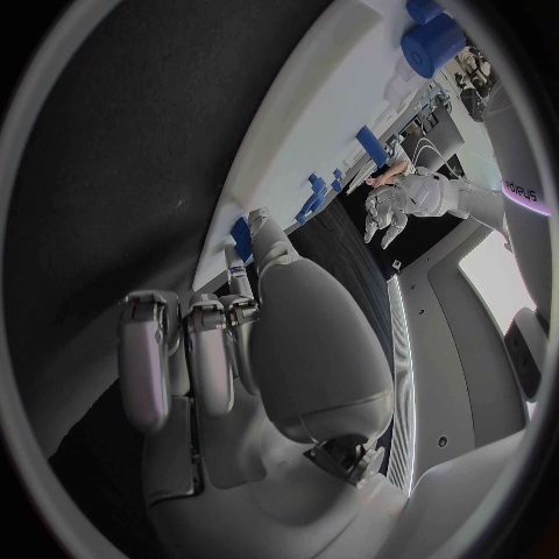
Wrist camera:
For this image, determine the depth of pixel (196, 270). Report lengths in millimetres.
about 151 mm
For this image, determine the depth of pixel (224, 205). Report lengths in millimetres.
about 93 mm
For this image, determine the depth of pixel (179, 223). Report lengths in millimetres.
about 78 mm
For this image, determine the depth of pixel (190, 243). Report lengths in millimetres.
about 105 mm
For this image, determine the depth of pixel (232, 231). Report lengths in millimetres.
about 127 mm
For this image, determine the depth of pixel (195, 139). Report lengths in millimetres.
about 47 mm
